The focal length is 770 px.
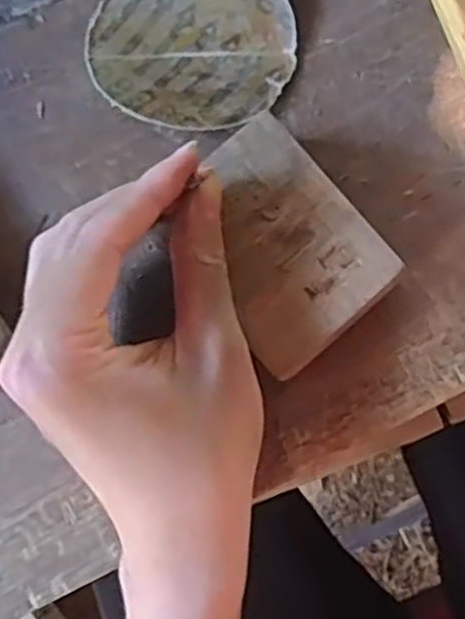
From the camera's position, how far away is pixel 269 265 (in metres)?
0.292

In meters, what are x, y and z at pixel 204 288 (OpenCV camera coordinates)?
(-0.009, -0.008, 0.272)

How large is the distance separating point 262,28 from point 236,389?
16.7 centimetres

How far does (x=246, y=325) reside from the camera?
28.9 cm

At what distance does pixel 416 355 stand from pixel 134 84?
0.552 ft

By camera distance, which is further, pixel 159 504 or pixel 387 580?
pixel 387 580

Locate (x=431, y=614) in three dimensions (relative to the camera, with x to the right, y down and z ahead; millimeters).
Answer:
(138, 209, 536)

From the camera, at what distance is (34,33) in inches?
14.07

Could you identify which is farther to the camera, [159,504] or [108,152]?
[108,152]

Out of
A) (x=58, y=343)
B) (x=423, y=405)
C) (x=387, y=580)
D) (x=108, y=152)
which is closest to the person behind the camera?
(x=58, y=343)

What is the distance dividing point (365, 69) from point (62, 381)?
0.189m

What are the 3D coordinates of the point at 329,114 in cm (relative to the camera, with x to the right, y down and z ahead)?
(4.3, -8.6, 33.1)

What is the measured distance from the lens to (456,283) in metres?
0.314

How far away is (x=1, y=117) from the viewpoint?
1.161 ft

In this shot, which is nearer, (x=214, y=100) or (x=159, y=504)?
(x=159, y=504)

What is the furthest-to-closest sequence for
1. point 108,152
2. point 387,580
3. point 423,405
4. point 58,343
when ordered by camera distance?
point 387,580
point 108,152
point 423,405
point 58,343

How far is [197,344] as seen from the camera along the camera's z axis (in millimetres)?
266

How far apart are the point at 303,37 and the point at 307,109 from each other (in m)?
0.035

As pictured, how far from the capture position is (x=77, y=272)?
251 mm

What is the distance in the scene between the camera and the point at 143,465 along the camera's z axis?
0.258m

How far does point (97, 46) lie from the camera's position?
0.349m

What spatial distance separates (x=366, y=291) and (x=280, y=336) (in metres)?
0.036

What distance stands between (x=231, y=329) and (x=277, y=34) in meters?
0.144
